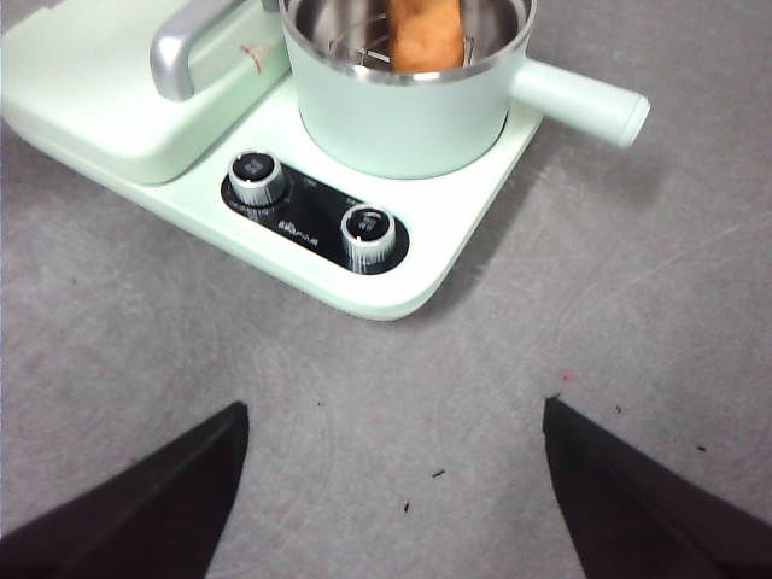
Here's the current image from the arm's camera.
To move the lid onto the spot of the orange-brown potato by the shortest path, which way does it go in the image, left or right?

right

Is it accurate to tell a viewer of this photo that the lid sits on the left side of the orange-brown potato?

yes

